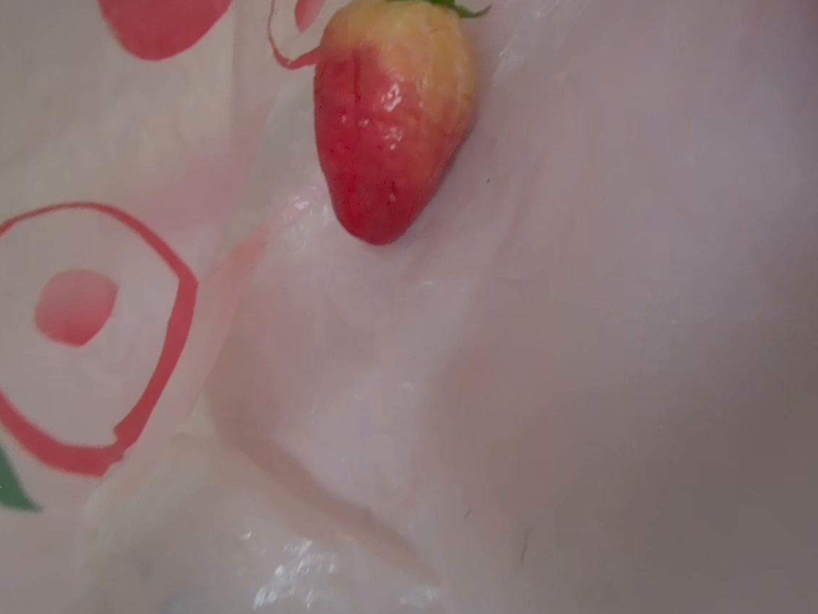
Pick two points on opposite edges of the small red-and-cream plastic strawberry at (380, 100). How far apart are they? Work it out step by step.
True size ≈ 5.0 cm
Edges: (315, 73), (467, 136)
Apparent size = √((467 - 315)² + (136 - 73)²) = 165 px
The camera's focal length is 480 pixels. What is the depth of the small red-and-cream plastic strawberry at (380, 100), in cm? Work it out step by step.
Distance from the camera = focal length × true size / apparent size = 480 × 5.0 / 165 = 14.5 cm
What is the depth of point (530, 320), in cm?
15.4
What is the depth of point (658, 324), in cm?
13.5
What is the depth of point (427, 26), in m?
0.136
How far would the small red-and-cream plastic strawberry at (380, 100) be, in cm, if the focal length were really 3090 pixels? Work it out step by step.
Distance from the camera = focal length × true size / apparent size = 3090 × 5.0 / 165 = 93.6 cm
